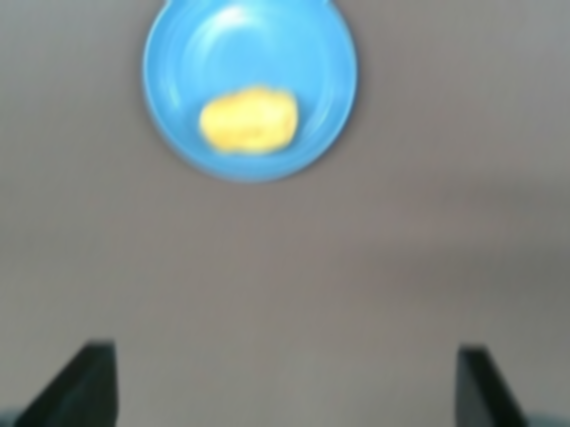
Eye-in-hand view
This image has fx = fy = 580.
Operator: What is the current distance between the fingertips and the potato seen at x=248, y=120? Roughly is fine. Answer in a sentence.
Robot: The distance from the fingertips to the potato seen at x=248, y=120 is 15 in.
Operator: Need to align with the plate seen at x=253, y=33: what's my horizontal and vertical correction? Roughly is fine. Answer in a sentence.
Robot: Getting the TCP in line with the plate seen at x=253, y=33 takes 2 in left and 5 in up.
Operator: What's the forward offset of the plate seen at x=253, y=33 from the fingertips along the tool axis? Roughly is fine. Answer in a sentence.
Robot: Projected onto the approach axis, the distance from the fingertips to the plate seen at x=253, y=33 comes to 16 in.
